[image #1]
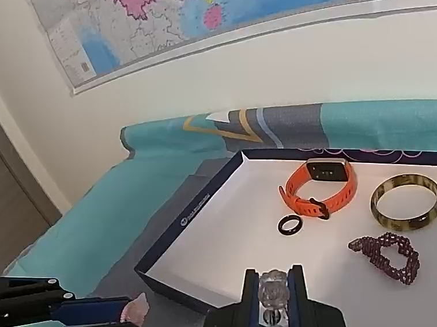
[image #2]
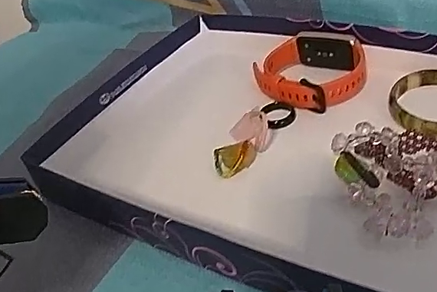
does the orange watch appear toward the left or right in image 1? Right
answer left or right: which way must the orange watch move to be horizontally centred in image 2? Left
